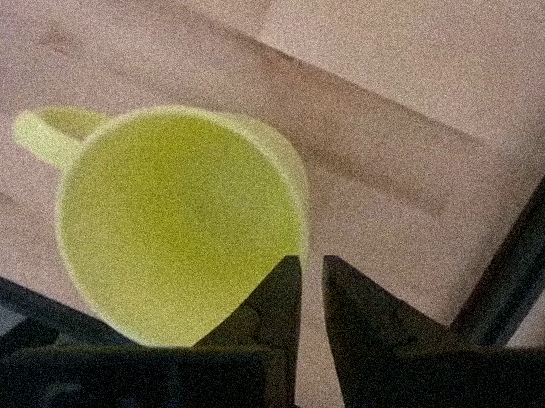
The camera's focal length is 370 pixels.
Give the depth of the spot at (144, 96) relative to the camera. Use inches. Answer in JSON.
{"result_in": 7.9}

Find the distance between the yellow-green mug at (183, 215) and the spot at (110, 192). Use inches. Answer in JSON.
{"result_in": 2.2}

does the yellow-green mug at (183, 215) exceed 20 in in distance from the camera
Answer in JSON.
{"result": false}

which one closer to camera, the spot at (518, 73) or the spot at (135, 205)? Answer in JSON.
{"result": "spot at (135, 205)"}

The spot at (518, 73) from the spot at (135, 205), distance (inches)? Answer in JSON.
{"result_in": 7.6}

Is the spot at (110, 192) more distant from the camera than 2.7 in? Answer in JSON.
{"result": true}

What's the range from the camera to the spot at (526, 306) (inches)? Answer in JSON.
{"result_in": 7.0}

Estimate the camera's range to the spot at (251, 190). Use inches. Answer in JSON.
{"result_in": 7.8}

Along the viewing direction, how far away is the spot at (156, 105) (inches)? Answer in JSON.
{"result_in": 7.9}

